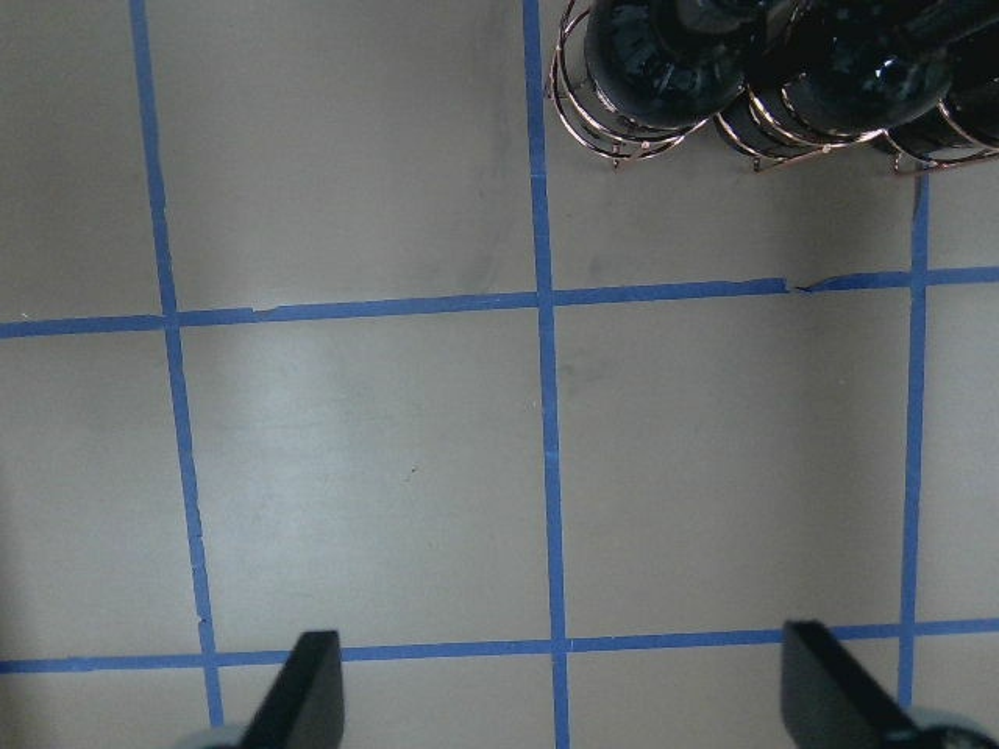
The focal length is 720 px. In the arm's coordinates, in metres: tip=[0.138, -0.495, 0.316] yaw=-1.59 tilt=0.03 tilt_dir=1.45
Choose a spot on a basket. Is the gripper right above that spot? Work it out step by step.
Basket: at (601, 134)
Where the gripper would land: (537, 419)
Offset right in the image ≈ 0.042 m
Offset up in the image ≈ 0.180 m
Image right, in the arm's axes = (cos(yaw), sin(yaw)) = (cos(-1.59), sin(-1.59)) = (-0.019, -1.000)
Image up, in the arm's axes = (-sin(yaw), cos(yaw)) = (1.000, -0.019)
Move = offset right × image right + offset up × image up = 0.042 × (-0.019, -1.000) + 0.180 × (1.000, -0.019) = (0.179, -0.045) m
Goal = tip + move = (0.138, -0.495) + (0.179, -0.045) = (0.317, -0.540) m
Length of the move = √(0.179² + (-0.045)²) = 0.185 m
Lined up (within 0.02 m)? 0.185 ≥ 0.02, so no
